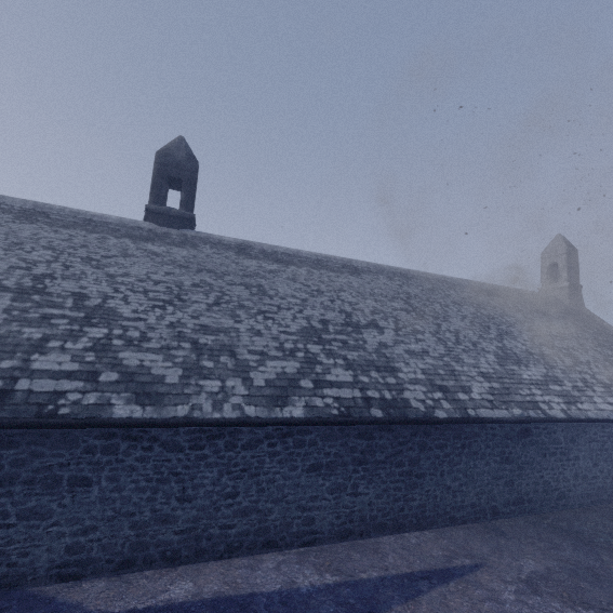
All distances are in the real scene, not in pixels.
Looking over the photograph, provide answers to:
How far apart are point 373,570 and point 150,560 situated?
4486 mm

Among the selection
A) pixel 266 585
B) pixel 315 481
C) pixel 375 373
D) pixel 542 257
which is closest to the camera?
pixel 266 585

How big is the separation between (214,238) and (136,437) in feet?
30.0

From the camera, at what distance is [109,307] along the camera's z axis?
30.8ft

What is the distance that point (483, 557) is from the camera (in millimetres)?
7727

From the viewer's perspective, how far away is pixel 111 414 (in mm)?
6848

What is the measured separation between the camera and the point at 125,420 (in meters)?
6.83

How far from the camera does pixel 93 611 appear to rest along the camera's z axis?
5.71m

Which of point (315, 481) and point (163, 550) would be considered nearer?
point (163, 550)

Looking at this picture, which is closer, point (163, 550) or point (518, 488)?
point (163, 550)

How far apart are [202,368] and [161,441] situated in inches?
74.3

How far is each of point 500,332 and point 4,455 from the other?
1607cm

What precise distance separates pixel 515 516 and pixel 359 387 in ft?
20.6

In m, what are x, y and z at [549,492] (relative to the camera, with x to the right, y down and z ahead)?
(7.71, 5.89, 10.53)

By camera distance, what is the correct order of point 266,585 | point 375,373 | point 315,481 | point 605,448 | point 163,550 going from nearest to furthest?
point 266,585 < point 163,550 < point 315,481 < point 375,373 < point 605,448

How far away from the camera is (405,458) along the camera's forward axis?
8972 mm

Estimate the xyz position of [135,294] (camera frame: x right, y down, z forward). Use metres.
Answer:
(-4.89, -0.33, 10.18)

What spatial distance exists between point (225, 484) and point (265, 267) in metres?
8.42

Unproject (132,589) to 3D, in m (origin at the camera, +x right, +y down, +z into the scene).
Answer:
(-3.10, 5.08, 6.26)

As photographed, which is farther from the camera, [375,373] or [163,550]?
[375,373]

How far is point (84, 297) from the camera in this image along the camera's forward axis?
9.44 m

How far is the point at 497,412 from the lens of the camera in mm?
10152

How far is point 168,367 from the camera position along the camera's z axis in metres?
8.21
